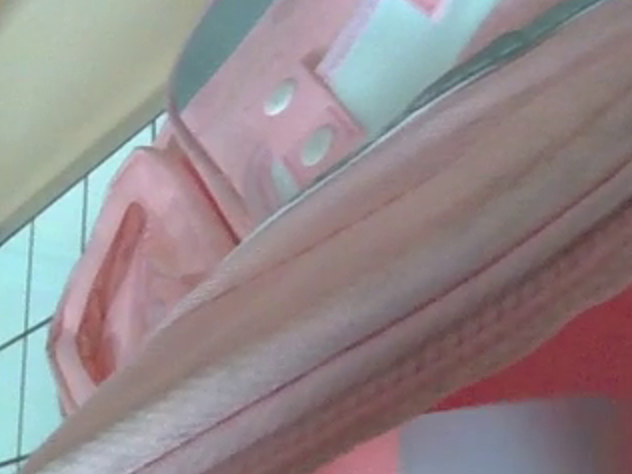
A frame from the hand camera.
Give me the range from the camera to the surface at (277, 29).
Maybe 27.2 cm.
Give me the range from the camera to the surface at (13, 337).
Maybe 66.4 cm.
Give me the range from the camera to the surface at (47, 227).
Maybe 65.3 cm.
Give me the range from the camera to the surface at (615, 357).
Maybe 14.8 cm.
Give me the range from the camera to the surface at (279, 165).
Maybe 24.6 cm.
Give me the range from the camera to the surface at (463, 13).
Maybe 20.6 cm.
